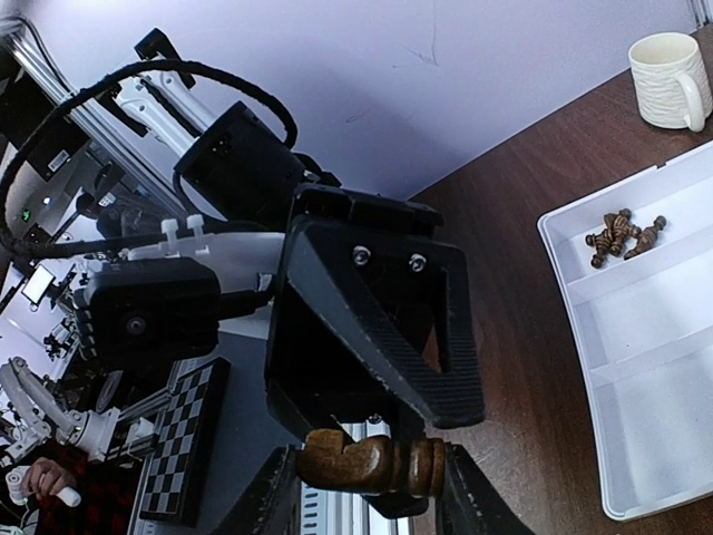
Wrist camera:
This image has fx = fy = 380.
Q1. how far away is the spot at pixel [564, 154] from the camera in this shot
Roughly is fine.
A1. 0.42 m

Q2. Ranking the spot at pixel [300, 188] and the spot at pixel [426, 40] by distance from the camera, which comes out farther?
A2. the spot at pixel [426, 40]

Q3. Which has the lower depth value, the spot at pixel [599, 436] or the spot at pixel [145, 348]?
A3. the spot at pixel [145, 348]

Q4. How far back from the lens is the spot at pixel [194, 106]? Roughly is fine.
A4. 0.28 m

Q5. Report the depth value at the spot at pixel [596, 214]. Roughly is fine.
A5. 0.31 m

